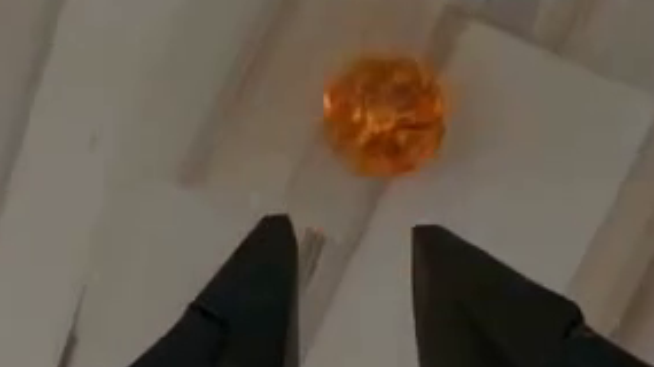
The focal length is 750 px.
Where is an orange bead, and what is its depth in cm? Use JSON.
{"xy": [382, 99], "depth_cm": 13.5}
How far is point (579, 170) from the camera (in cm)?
14.4
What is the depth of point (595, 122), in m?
0.142
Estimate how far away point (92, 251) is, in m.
0.149
